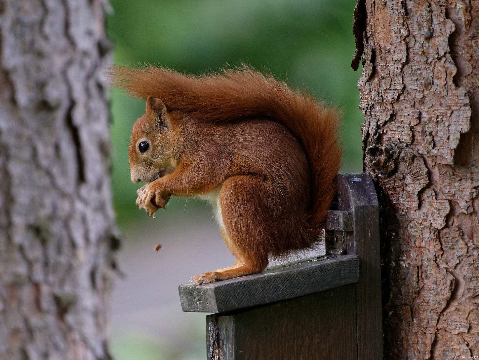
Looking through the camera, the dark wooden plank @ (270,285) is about 62cm away.
